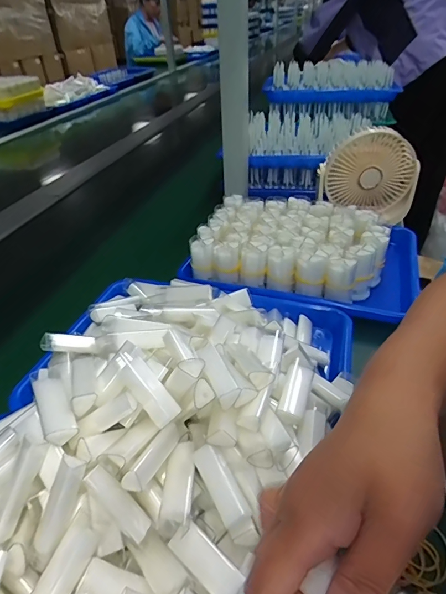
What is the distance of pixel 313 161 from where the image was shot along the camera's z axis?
2.499 ft

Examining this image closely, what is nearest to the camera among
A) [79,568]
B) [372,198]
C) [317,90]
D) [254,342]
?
[79,568]

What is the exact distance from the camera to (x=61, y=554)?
10.26 inches

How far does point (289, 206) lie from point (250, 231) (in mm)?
95

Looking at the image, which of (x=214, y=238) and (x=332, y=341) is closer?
(x=332, y=341)

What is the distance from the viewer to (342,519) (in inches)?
6.42

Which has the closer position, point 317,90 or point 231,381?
point 231,381

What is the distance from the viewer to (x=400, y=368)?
222 mm

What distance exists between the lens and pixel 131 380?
0.999 feet

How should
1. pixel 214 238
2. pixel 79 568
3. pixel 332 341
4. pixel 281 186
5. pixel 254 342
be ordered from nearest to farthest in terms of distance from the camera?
pixel 79 568
pixel 254 342
pixel 332 341
pixel 214 238
pixel 281 186

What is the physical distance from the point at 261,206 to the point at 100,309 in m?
0.314

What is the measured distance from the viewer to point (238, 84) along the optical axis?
0.644 meters

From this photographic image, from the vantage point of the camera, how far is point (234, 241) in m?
0.544

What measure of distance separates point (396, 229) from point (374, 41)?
3.230 ft

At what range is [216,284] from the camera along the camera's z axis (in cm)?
54.1

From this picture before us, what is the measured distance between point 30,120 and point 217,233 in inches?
50.17

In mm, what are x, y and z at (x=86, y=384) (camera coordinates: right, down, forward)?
(-104, 67, 303)

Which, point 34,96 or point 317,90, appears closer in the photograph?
point 317,90

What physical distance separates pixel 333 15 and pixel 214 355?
1.352 meters

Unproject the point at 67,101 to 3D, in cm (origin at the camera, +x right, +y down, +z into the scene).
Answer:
(-61.6, -77.3, 156.8)

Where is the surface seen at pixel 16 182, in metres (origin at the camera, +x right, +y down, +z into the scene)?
(-0.811, -0.452, 1.562)

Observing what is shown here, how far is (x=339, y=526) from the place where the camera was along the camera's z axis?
163 mm

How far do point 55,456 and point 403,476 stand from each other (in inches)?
9.02
